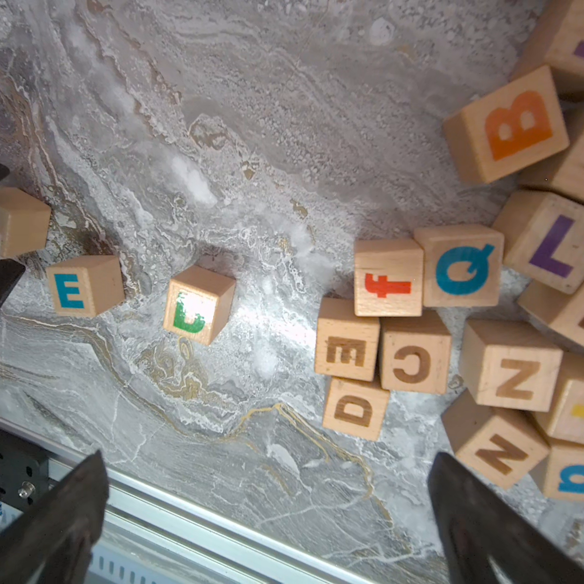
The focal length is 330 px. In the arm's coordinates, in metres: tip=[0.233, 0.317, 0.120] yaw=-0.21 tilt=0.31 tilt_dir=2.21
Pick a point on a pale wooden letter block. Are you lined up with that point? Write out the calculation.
Pale wooden letter block: pixel (559, 236)
Spot straight below the gripper: (306, 328)
Error right in the image ≈ 0.100 m
Error up in the image ≈ 0.058 m
Image right, in the arm's axes = (cos(yaw), sin(yaw)) = (cos(-0.21), sin(-0.21)) = (0.978, -0.208)
Image up, in the arm's axes = (-sin(yaw), cos(yaw)) = (0.208, 0.978)
Move = error right · image right + error up · image up = 0.100 · (0.978, -0.208) + 0.058 · (0.208, 0.978) = (0.110, 0.036) m
Goal = tip + move = (0.233, 0.317) + (0.110, 0.036) = (0.343, 0.353) m
Length of the move = √(0.110² + 0.036²) = 0.116 m
Lined up (within 0.02 m)? 0.116 ≥ 0.02, so no
